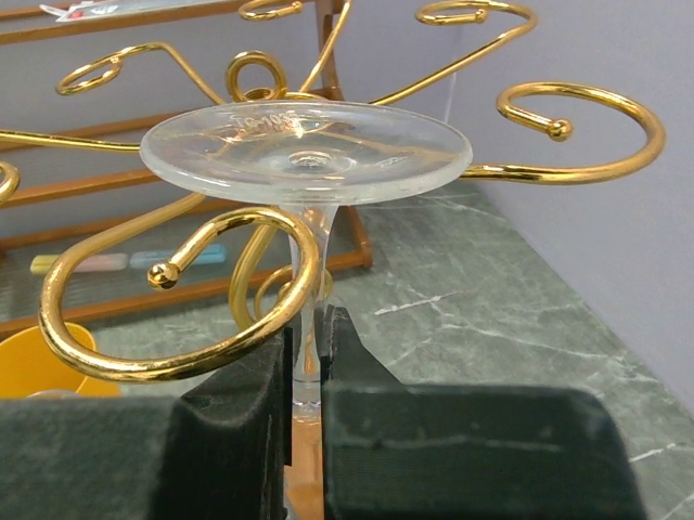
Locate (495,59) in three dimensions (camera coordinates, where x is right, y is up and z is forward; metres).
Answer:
(0.188, 0.256, 0.600)

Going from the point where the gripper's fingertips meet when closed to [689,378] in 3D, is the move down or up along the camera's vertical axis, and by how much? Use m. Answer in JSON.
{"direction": "down", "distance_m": 0.087}

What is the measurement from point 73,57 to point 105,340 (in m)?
0.322

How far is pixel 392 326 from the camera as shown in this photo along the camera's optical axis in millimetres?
511

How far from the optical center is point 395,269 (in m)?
0.576

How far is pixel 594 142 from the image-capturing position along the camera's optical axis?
18.52 inches

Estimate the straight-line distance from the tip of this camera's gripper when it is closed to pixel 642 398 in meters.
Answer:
0.414

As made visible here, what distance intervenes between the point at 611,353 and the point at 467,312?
0.143 meters

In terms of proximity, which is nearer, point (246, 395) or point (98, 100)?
point (246, 395)

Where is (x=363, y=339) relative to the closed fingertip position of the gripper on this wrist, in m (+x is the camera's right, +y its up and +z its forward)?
(0.027, -0.066, 0.351)

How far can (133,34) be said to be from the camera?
0.521 meters

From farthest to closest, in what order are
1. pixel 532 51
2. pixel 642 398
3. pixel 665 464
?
1. pixel 532 51
2. pixel 642 398
3. pixel 665 464

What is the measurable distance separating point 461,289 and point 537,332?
0.307 feet

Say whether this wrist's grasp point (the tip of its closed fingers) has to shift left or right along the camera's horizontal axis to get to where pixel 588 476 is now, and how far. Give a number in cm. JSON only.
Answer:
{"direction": "right", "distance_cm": 2.5}

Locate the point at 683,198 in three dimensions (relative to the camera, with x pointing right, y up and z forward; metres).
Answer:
(0.277, 0.051, 0.391)

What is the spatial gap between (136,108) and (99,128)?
0.050 metres

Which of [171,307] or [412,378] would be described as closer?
[412,378]

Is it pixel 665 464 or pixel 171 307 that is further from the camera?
pixel 171 307

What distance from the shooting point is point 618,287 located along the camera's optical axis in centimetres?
47.9

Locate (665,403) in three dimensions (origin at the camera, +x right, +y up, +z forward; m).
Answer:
(0.287, -0.130, 0.429)

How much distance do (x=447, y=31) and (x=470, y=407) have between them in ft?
2.393

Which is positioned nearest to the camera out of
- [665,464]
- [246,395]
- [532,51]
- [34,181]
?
[246,395]

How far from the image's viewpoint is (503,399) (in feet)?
0.110

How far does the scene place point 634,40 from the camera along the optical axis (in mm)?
400

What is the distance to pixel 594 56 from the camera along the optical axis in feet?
1.465

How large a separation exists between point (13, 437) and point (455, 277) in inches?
21.67

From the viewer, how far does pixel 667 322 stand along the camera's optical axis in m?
0.431
